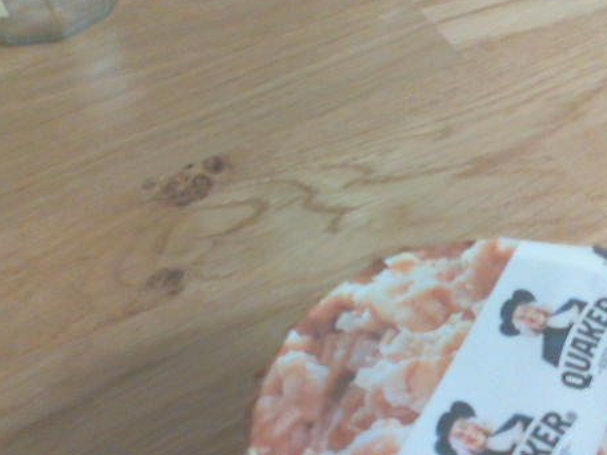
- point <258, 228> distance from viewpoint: 27 centimeters
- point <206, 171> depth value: 28 centimeters
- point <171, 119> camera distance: 30 centimeters
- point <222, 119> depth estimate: 30 centimeters
